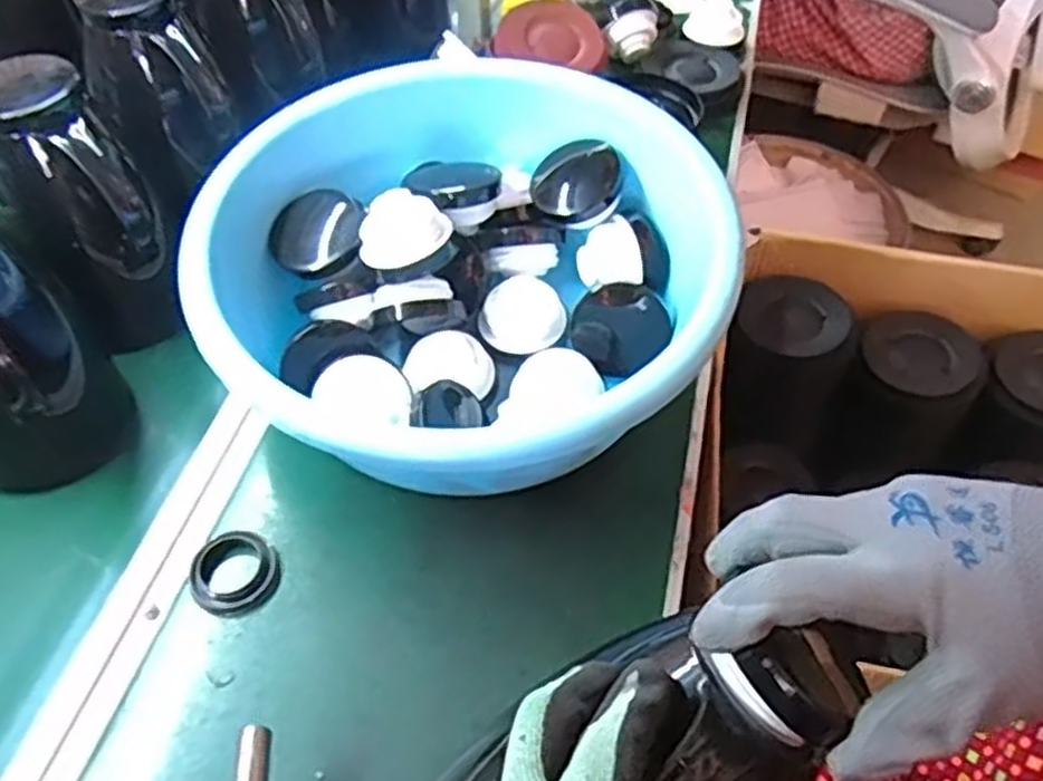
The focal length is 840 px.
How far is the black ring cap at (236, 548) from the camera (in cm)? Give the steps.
Edge pixels: (189, 573), (281, 573)
Physical size: about 6.2 cm
Apparent size = 281 - 189 = 92 px
Distance = focal length * physical size / apparent size = 840 * 6.2 / 92 = 56.6 cm
